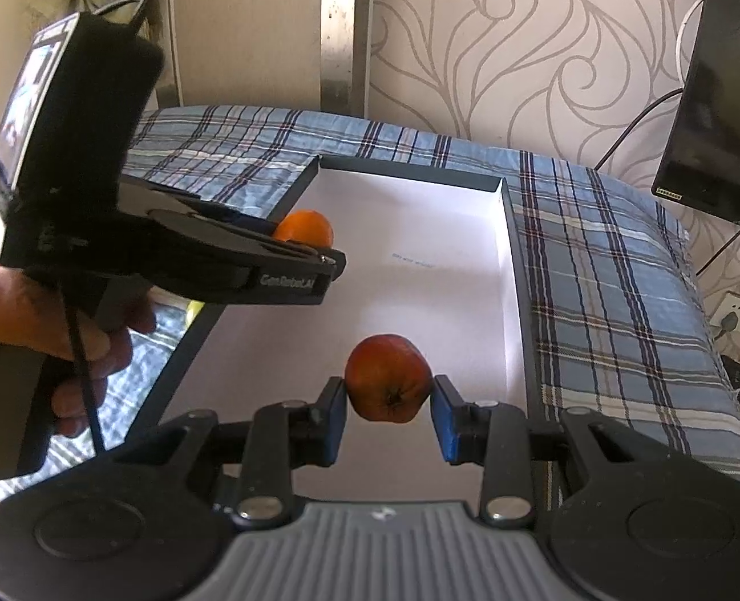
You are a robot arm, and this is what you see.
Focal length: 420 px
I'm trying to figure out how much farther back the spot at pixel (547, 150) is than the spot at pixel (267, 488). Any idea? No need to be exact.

52 centimeters

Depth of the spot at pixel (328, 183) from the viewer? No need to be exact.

38 centimeters

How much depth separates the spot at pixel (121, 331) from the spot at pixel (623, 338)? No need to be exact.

11 centimeters

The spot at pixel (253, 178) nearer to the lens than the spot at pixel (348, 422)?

no

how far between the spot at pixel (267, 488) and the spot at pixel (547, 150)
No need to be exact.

65 centimeters

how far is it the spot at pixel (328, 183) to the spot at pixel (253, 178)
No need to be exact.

10 centimeters

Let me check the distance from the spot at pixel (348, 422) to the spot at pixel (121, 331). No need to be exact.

12 centimeters

